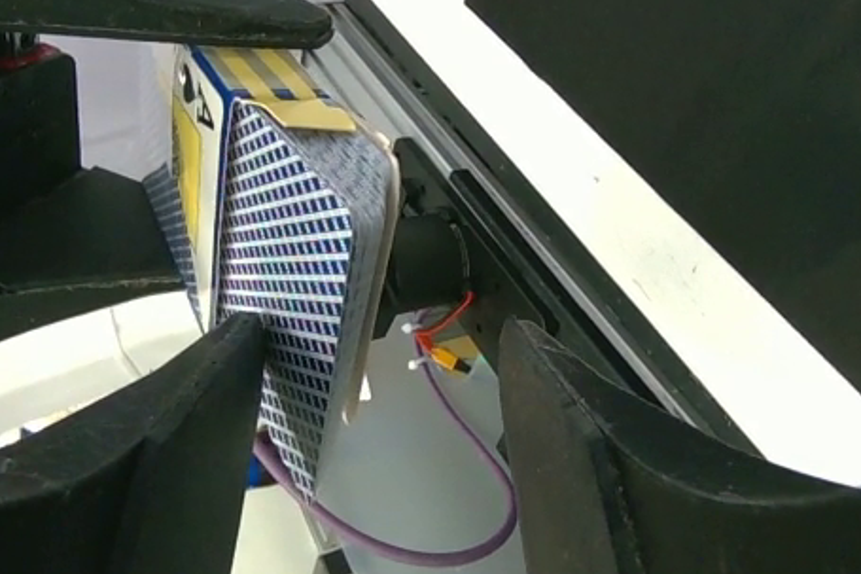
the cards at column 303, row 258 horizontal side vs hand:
left
